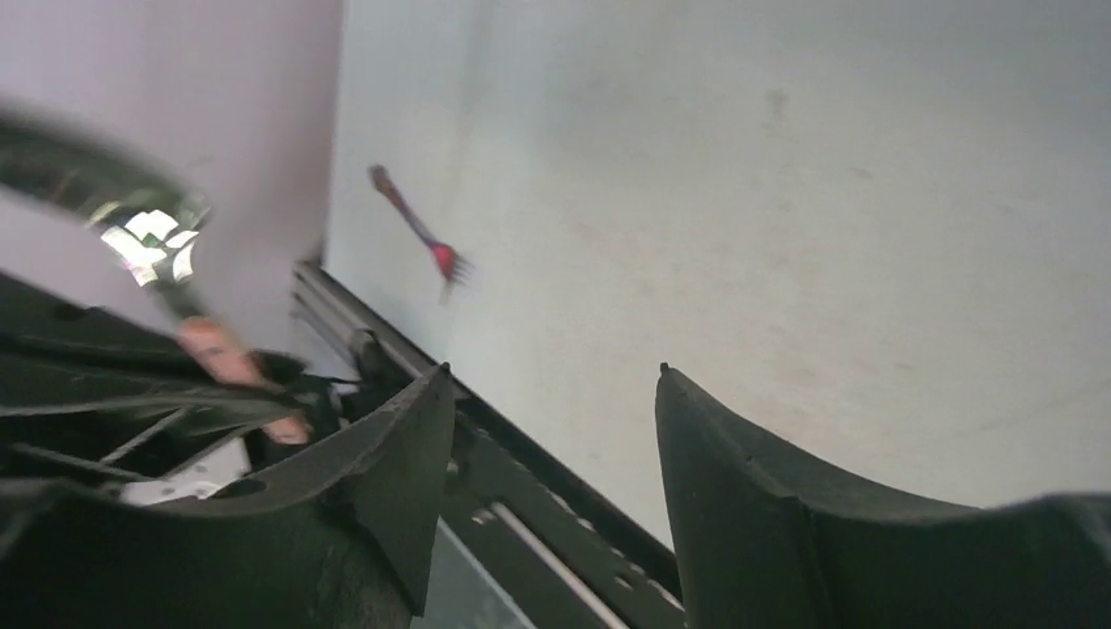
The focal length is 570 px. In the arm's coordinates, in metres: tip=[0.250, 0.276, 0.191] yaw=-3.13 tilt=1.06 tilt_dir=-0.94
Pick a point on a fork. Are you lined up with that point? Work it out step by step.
Fork: at (452, 265)
Spot straight below the gripper: (822, 323)
Gap right in the image ≈ -0.315 m
Gap up in the image ≈ 0.024 m
Image right, in the arm's axes = (cos(yaw), sin(yaw)) = (cos(-3.13), sin(-3.13)) = (-1.000, -0.012)
Image up, in the arm's axes = (-sin(yaw), cos(yaw)) = (0.012, -1.000)
Move = gap right × image right + gap up × image up = -0.315 × (-1.000, -0.012) + 0.024 × (0.012, -1.000) = (0.315, -0.020) m
Goal = tip + move = (0.250, 0.276) + (0.315, -0.020) = (0.565, 0.256) m
Length of the move = √(0.315² + (-0.020)²) = 0.316 m
Lined up (within 0.02 m)? 0.316 ≥ 0.02, so no
